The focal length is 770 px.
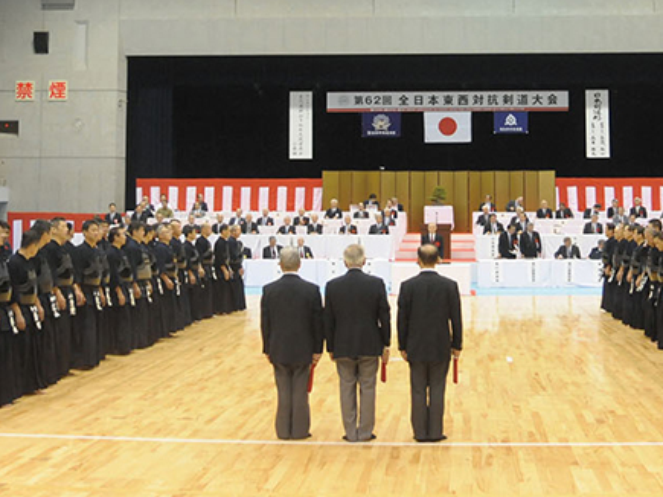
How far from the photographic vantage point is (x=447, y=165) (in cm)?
2616

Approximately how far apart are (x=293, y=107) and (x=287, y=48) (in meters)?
2.72

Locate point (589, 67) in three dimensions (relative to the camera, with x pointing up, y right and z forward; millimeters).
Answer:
(5422, 7734, 22721)

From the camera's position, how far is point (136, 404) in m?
7.42

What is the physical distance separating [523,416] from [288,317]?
2402 mm

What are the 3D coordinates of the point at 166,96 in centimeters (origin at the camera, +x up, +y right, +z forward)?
(493, -533, 2531)

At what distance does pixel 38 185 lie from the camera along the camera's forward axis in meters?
24.4

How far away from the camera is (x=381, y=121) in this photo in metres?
25.6

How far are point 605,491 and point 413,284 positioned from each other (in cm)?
197

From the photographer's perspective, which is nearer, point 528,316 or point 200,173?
point 528,316

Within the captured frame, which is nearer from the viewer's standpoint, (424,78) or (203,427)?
(203,427)

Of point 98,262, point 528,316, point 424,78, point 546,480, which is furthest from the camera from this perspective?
point 424,78

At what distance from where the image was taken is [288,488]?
4.97m

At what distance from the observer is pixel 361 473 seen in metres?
5.26

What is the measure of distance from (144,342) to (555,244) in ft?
40.9

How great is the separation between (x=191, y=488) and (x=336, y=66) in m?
20.1

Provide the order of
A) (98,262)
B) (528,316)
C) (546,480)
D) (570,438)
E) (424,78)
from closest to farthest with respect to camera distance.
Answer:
1. (546,480)
2. (570,438)
3. (98,262)
4. (528,316)
5. (424,78)

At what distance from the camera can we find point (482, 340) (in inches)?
437

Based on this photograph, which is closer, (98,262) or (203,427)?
(203,427)

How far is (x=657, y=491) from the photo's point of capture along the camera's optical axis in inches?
188

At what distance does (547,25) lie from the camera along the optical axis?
22.2 m

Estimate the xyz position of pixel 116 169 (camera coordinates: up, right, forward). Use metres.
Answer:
(2.41, -6.55, 23.98)

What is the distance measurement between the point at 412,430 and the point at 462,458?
81cm
